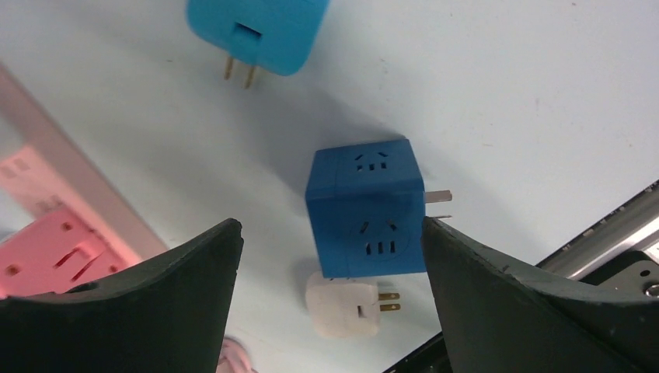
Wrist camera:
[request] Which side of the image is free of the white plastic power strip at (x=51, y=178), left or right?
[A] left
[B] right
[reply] B
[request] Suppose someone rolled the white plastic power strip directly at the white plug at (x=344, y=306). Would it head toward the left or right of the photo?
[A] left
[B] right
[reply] B
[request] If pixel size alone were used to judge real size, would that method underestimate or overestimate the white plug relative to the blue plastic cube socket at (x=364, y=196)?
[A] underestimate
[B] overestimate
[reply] A
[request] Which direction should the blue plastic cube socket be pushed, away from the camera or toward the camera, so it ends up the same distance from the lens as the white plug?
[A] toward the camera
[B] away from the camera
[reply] B
